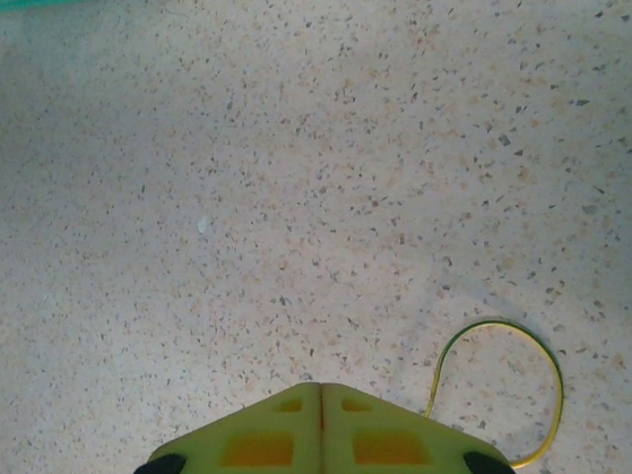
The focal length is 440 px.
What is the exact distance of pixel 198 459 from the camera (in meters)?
0.063

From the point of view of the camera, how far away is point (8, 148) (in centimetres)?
40.7

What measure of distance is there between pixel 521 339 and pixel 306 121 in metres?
0.140

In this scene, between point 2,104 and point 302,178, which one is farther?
point 2,104

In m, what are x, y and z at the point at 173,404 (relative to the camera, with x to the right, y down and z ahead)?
(-0.083, 0.097, 0.255)

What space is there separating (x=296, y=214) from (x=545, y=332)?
0.397 feet

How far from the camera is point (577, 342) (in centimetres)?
15.1

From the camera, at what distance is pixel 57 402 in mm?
320

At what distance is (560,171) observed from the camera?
0.160 m

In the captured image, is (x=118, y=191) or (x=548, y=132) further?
(x=118, y=191)

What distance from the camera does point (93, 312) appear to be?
30.7 cm

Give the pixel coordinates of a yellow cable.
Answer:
(505, 388)

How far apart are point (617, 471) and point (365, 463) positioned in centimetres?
12.0

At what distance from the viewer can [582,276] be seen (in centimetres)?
15.3

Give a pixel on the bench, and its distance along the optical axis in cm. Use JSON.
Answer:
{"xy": [293, 192], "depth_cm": 22.4}

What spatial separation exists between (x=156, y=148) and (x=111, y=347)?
0.135 m

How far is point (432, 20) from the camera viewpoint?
193mm

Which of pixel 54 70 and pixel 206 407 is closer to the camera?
pixel 206 407

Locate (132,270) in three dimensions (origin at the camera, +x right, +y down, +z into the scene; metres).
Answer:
(-0.120, 0.022, 0.288)
